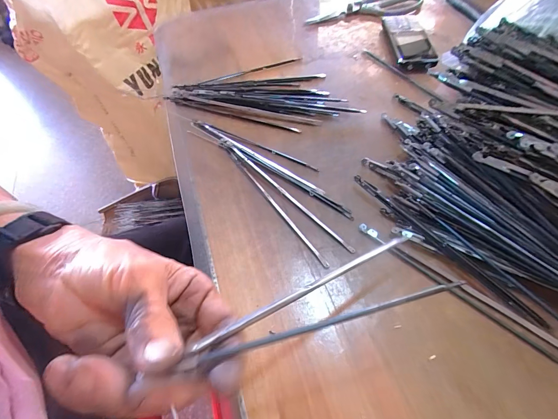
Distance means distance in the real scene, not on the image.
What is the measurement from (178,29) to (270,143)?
1.024 feet

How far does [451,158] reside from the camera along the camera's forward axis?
0.277 metres

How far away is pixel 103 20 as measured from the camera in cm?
61.9

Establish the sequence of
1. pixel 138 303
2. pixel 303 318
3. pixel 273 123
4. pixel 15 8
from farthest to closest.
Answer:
pixel 15 8
pixel 273 123
pixel 303 318
pixel 138 303

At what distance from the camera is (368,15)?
484 millimetres

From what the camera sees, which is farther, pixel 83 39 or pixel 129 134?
pixel 129 134

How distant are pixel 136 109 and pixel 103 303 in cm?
69.1

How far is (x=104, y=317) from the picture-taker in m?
0.170

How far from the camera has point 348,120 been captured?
0.355 meters

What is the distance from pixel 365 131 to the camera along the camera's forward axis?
13.62 inches

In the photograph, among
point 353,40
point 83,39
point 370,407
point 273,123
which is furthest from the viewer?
point 83,39

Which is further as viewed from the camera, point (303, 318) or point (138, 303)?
point (303, 318)

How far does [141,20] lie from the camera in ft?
2.136

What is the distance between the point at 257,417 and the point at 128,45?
0.765 metres

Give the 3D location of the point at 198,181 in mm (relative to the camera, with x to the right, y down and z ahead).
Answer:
(-88, -31, 321)

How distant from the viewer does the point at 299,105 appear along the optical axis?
0.368m

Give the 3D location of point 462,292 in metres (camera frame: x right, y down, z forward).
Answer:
(0.149, 0.067, 0.239)

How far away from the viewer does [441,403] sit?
0.202 m

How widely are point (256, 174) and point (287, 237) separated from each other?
0.260 feet

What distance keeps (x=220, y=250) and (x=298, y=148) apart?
0.479ft

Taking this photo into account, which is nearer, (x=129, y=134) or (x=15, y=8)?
(x=15, y=8)

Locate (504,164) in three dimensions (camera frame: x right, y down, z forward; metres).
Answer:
(0.179, -0.036, 0.233)

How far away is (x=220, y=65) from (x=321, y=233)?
31.6 cm
